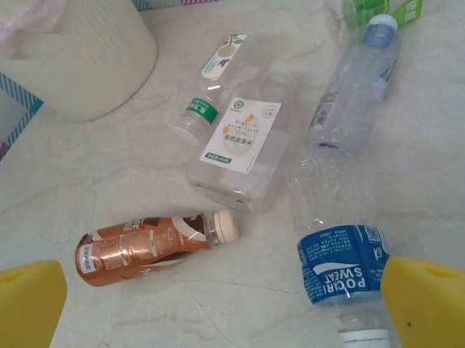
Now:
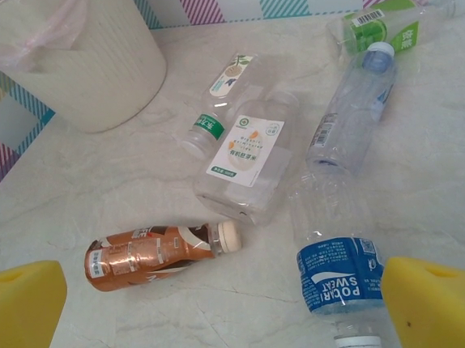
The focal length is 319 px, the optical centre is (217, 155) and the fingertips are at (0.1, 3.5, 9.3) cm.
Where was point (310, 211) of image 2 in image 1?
[311, 198]
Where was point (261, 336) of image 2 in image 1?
[261, 329]
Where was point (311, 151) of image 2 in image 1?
[310, 134]
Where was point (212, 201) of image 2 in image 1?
[207, 189]
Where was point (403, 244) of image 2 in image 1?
[410, 229]
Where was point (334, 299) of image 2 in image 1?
[338, 292]
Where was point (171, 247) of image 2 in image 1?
[165, 239]
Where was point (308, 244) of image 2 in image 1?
[309, 232]
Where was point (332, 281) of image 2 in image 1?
[335, 272]
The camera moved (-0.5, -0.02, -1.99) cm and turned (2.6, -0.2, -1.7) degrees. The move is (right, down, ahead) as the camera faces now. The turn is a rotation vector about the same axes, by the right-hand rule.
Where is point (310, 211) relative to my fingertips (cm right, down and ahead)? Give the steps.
Match in image 1: (311, 198)
Lens distortion: small
With the camera's turn undone = (311, 198) rotated by (-2.6, 0.2, 1.7) degrees = (311, 216)
Disparity in y = 216 - 211 = 5 px, too small to triangulate
Depth by eye ~ 28.3 cm
Right of the camera = (x - centre x) * depth / focal length = (310 - 217) * 28.3 / 319 = 8.3 cm
Down from the camera = (y - centre y) * depth / focal length = (211 - 155) * 28.3 / 319 = 5.0 cm
Offset = (right, down, depth) - fingertips = (8.3, 5.0, 28.3) - (0.1, 3.5, 9.3) = (8.2, 1.5, 19.0) cm
Between the fingers? no
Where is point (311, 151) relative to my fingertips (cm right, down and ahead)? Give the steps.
Match in image 1: (310, 134)
Lens distortion: small
With the camera's turn undone = (310, 134) rotated by (-2.6, 0.2, 1.7) degrees = (311, 151)
Disparity in x = 311 - 311 = 0 px, too small to triangulate
Depth by eye ~ 32.4 cm
Right of the camera = (x - centre x) * depth / focal length = (311 - 217) * 32.4 / 319 = 9.5 cm
Down from the camera = (y - centre y) * depth / focal length = (151 - 155) * 32.4 / 319 = -0.4 cm
Offset = (right, down, depth) - fingertips = (9.5, -0.4, 32.4) - (0.1, 3.5, 9.3) = (9.4, -3.9, 23.1) cm
Between the fingers? no
